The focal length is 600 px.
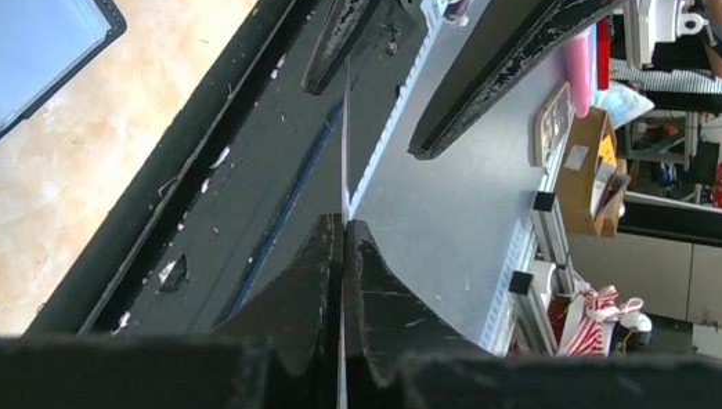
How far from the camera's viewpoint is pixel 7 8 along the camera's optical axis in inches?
7.49

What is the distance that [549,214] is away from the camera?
2.749 ft

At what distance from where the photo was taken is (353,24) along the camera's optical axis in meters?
0.119

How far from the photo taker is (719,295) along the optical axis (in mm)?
3569

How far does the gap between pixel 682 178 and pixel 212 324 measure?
448.4cm

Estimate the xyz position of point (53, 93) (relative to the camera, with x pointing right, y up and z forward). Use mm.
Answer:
(-113, 41, 212)

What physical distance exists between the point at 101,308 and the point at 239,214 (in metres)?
0.087

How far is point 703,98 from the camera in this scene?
3326 millimetres

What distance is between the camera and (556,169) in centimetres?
89.8

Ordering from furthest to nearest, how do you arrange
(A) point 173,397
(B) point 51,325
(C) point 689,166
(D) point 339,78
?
(C) point 689,166 → (D) point 339,78 → (B) point 51,325 → (A) point 173,397

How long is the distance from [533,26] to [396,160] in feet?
1.136

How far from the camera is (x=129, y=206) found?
0.260 meters

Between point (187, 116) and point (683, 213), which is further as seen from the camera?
point (683, 213)

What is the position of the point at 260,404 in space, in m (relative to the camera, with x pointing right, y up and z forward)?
(-0.006, -0.011, 0.033)

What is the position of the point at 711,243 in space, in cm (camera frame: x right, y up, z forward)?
(210.1, -23.1, 366.4)

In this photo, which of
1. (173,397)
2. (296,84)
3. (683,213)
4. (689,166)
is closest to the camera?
(173,397)

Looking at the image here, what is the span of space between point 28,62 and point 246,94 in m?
0.127

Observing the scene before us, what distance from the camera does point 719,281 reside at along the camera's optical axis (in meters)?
3.588

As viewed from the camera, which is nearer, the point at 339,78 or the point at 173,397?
the point at 173,397

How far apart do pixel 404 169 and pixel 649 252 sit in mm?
3767

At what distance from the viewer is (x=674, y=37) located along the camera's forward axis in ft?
4.396

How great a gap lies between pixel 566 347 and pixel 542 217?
0.848 ft

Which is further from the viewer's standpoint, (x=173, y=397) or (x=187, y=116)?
(x=187, y=116)
